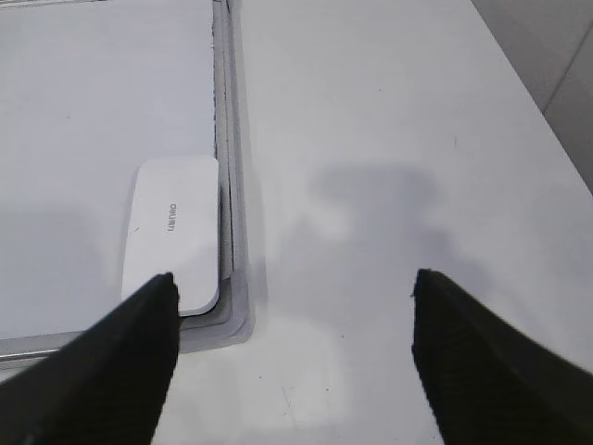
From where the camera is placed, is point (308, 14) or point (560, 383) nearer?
point (560, 383)

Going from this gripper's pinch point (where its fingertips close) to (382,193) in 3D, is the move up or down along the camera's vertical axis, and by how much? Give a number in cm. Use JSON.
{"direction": "up", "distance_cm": 3.5}

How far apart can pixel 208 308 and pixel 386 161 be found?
199 mm

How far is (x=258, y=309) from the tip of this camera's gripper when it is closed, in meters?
0.196

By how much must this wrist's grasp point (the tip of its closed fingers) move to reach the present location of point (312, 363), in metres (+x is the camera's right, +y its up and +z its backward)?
(0.010, -0.075, -0.168)

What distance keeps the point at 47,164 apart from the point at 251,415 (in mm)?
266

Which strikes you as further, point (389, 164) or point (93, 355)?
point (389, 164)

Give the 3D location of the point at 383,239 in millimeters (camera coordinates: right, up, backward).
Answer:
(64, -26, -344)

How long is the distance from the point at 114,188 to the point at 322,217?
16.9 cm

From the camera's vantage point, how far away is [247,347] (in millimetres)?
295

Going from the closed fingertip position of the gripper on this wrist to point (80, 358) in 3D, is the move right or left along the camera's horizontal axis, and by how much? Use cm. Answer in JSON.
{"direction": "left", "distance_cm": 3.7}

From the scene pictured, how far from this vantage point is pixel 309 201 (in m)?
0.364

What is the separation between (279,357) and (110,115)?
27.2 cm

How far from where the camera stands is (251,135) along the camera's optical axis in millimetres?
408

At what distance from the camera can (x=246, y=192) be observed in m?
0.369

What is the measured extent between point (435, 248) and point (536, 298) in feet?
0.240

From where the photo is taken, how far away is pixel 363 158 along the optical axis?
1.290 feet

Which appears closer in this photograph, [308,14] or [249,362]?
[249,362]

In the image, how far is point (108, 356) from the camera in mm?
81

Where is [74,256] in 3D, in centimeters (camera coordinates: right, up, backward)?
(-16.2, -3.7, -33.0)

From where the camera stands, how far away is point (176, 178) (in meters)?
0.321

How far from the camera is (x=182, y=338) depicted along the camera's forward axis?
0.282 meters

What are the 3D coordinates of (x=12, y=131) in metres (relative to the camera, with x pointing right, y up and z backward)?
(-0.254, 0.066, -0.408)

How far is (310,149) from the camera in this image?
0.399 meters

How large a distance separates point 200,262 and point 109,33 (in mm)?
341

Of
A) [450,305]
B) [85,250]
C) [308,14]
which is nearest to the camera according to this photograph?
[450,305]

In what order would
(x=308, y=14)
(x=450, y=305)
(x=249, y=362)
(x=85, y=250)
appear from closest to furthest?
(x=450, y=305) → (x=249, y=362) → (x=85, y=250) → (x=308, y=14)
